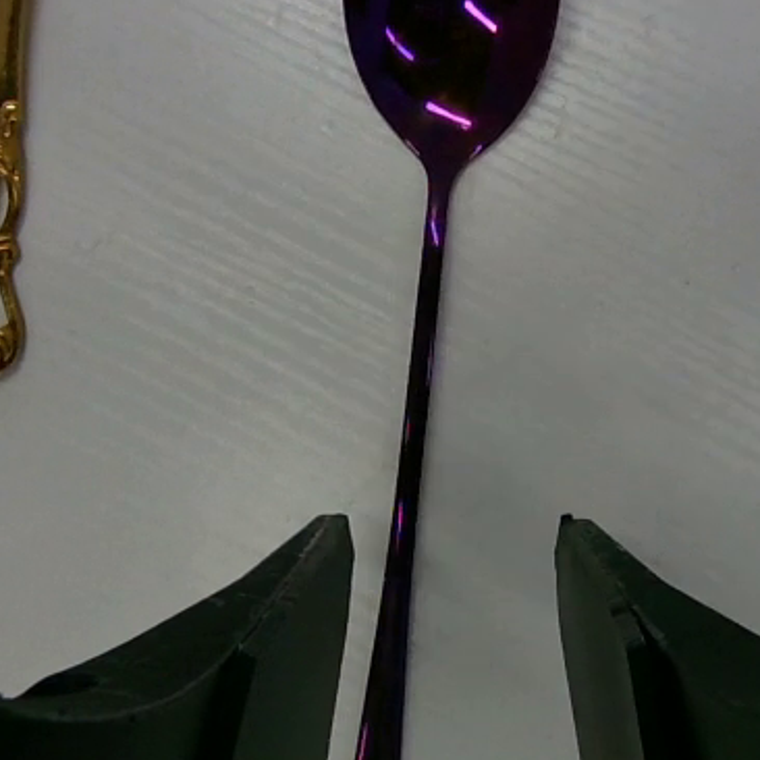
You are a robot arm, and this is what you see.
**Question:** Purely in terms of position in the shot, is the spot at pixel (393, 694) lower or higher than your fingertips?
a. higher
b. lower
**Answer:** b

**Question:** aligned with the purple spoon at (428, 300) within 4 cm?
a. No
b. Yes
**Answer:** b

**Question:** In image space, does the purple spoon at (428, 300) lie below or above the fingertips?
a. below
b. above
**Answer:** b

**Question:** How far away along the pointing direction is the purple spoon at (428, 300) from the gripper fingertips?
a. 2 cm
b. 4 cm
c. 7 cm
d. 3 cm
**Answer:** b

